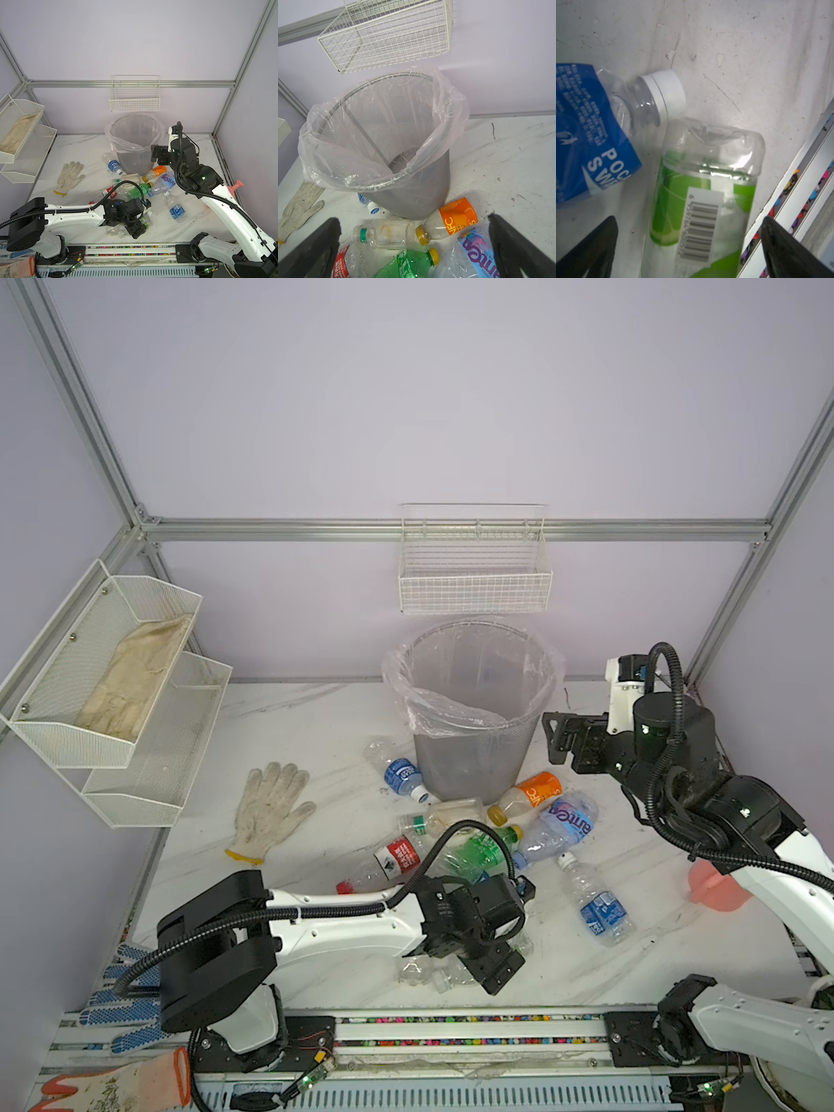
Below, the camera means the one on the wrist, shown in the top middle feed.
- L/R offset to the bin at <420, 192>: Right: 2.0 cm.
